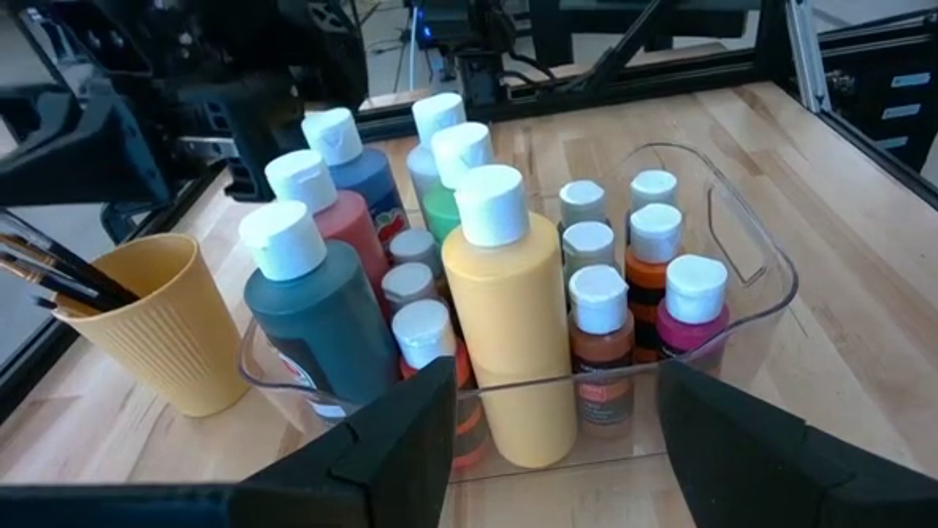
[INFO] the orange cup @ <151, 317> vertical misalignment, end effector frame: down 58 mm
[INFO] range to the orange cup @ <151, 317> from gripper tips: 281 mm
